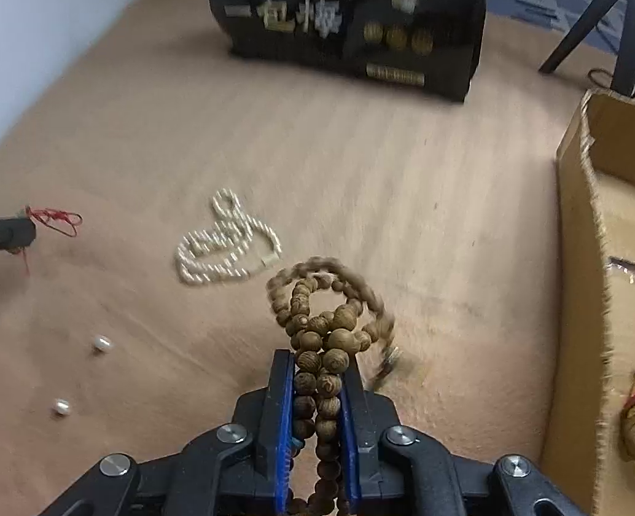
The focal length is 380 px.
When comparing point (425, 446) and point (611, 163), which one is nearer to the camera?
point (425, 446)

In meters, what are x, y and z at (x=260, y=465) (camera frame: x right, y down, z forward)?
(-0.012, 0.044, 0.071)

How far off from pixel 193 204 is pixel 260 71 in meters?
0.154

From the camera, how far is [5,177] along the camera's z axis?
0.922 feet

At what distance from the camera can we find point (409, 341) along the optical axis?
176 mm

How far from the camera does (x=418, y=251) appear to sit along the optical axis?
0.201 m

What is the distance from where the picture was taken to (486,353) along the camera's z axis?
168 mm

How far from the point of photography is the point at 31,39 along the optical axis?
1.026ft

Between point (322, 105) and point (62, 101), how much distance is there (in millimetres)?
309

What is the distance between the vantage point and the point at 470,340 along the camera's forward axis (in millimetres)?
173

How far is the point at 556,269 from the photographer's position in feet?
0.611

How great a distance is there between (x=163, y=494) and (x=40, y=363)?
190 millimetres

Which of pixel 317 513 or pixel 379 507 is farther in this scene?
pixel 317 513

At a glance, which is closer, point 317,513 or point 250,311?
point 317,513

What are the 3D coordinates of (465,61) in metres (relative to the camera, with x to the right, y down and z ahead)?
(0.108, -0.142, 0.232)

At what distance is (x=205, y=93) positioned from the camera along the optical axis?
0.298 meters

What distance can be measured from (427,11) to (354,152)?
0.394 feet
